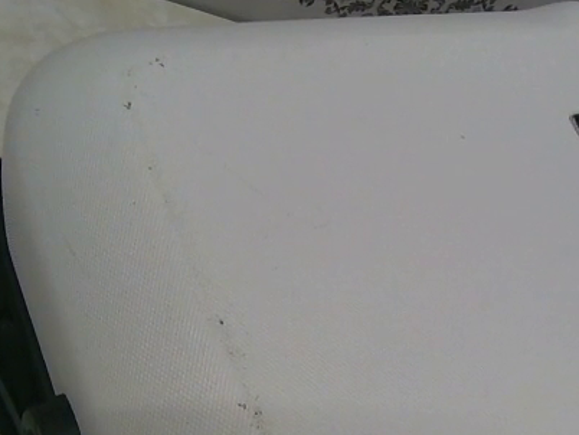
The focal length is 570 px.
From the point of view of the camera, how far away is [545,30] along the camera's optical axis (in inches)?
11.24

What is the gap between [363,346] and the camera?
0.16 m

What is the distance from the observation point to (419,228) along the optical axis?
193mm

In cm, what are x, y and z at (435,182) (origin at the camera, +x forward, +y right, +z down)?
(20.5, 5.3, -1.3)

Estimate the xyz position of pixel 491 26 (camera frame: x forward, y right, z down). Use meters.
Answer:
(0.270, 0.095, -0.089)

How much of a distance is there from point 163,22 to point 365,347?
15.91 inches

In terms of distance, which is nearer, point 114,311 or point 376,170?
point 114,311

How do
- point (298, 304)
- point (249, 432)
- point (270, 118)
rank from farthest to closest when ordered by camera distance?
point (270, 118) > point (298, 304) > point (249, 432)

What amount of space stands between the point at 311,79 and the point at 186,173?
0.07m

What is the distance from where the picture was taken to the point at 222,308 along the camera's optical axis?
0.15 meters

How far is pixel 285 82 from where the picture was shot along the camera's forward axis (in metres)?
0.20

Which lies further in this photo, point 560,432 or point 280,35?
point 280,35

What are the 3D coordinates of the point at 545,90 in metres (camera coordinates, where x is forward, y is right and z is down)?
(0.258, 0.117, -0.058)

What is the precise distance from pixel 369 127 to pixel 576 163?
0.10 meters

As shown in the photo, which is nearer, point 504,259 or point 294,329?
point 294,329

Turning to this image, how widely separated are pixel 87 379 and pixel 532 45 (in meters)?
0.24

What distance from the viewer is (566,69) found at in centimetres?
27.4

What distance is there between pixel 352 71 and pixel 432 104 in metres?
0.04

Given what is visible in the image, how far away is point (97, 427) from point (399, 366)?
8.5cm

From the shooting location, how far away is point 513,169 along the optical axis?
0.734 ft

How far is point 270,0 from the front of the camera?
516 millimetres

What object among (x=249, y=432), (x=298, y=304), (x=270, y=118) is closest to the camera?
(x=249, y=432)

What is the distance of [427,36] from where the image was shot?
245mm
